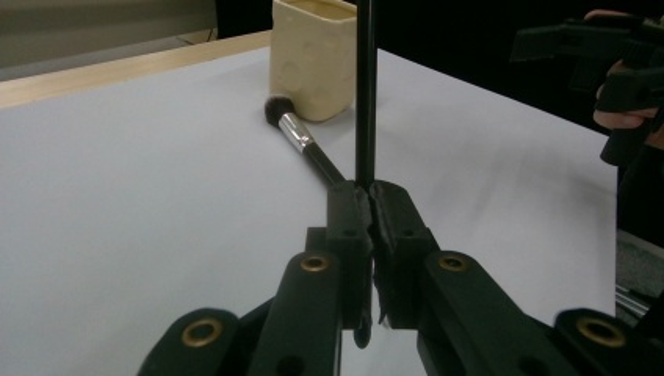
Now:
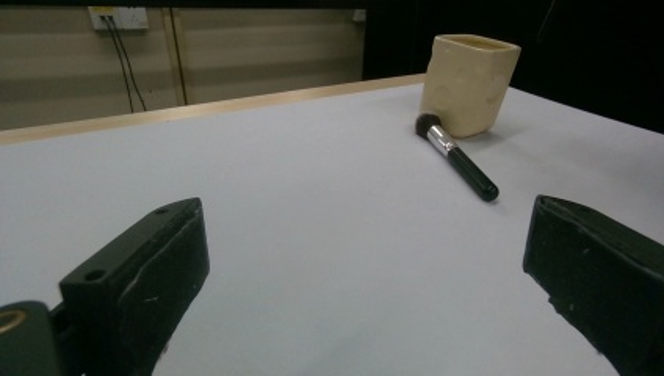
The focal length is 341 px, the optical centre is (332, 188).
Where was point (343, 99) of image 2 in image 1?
[174, 76]
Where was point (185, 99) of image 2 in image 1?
out of view
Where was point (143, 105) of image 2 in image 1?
out of view
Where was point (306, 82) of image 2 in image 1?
[150, 29]
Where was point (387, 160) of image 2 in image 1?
[230, 170]
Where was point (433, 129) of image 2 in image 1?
[285, 117]
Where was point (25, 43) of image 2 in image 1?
out of view
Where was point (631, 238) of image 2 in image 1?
on the gripper
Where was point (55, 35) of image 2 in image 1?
out of view
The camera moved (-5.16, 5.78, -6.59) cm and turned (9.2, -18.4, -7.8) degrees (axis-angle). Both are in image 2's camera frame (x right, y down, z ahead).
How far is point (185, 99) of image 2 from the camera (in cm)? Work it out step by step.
Same point in image 1: out of view, so can't triangulate
Estimated depth: about 147.0 cm
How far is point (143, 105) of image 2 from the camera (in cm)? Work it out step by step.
Same point in image 1: out of view, so can't triangulate
Estimated depth: about 136.9 cm
